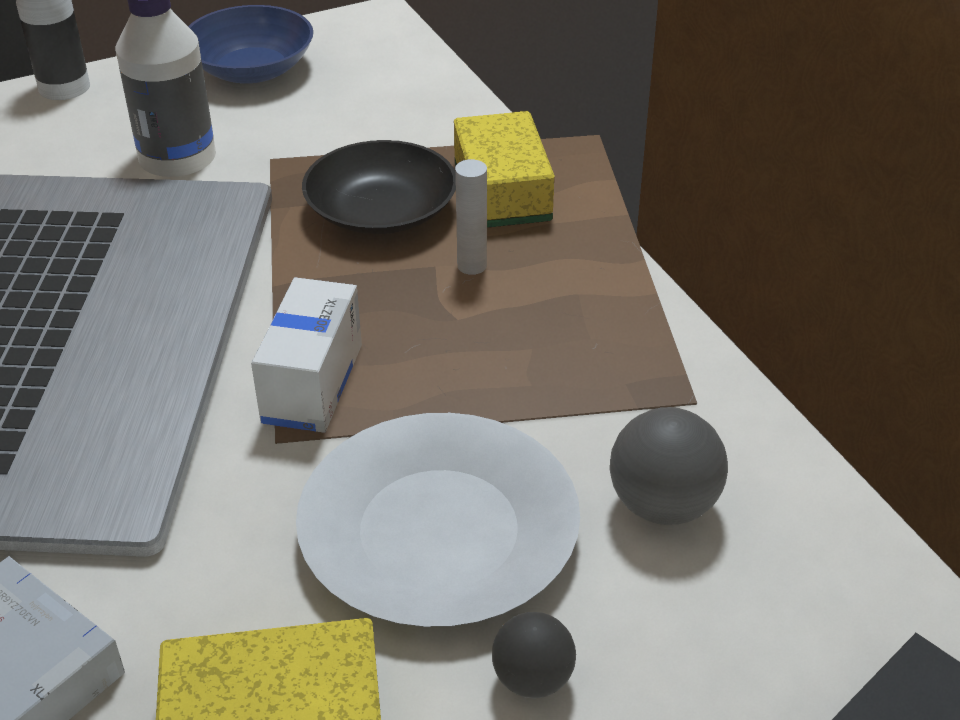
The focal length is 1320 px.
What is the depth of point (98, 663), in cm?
66.7
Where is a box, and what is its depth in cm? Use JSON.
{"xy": [307, 354], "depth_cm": 79.5}
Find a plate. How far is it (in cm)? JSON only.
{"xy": [438, 519], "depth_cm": 76.3}
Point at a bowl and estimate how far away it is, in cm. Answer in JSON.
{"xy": [379, 186], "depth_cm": 101.3}
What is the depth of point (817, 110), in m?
1.228
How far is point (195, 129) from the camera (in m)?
1.018
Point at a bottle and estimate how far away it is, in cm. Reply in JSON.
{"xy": [165, 91], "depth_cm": 98.5}
